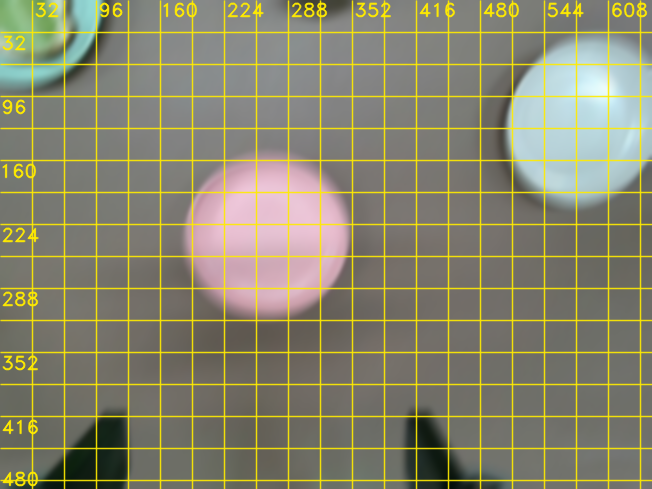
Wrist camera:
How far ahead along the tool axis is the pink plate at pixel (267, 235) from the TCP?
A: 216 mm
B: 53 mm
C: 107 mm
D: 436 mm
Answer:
D
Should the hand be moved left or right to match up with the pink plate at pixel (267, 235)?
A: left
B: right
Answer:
A
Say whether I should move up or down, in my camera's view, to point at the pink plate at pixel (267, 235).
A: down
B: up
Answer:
B
